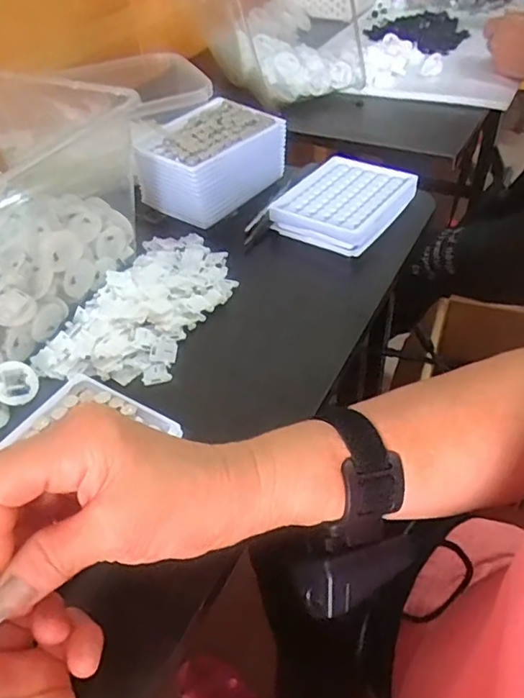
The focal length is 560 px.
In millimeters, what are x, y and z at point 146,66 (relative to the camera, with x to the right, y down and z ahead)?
(-141, -345, 680)

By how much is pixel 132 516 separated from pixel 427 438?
0.545 feet

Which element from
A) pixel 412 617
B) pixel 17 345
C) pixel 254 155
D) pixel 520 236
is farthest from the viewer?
pixel 520 236

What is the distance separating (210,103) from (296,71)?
19.9cm

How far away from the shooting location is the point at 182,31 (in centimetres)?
87.9

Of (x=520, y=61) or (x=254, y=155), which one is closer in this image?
(x=254, y=155)

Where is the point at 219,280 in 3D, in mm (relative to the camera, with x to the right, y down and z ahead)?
(-37, -60, 490)

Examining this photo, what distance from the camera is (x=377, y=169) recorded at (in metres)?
0.578

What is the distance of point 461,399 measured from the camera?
12.91 inches

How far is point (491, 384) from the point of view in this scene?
333 millimetres

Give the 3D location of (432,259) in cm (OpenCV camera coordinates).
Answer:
(27.4, -14.4, 89.2)

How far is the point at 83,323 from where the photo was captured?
0.450 m

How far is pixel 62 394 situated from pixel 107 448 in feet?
0.586

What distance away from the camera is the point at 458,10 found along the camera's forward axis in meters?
1.009

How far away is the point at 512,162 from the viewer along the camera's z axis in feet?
7.242

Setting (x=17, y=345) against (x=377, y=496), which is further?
(x=17, y=345)

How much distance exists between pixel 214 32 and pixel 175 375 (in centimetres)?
56.8

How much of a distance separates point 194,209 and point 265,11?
2.158 ft

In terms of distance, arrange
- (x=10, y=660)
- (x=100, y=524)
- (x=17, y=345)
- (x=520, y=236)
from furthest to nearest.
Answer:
(x=520, y=236), (x=17, y=345), (x=10, y=660), (x=100, y=524)

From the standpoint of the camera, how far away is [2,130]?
1.737ft

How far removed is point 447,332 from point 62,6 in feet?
2.259

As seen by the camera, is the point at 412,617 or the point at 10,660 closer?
the point at 10,660

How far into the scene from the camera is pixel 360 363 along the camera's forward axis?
2.217 ft
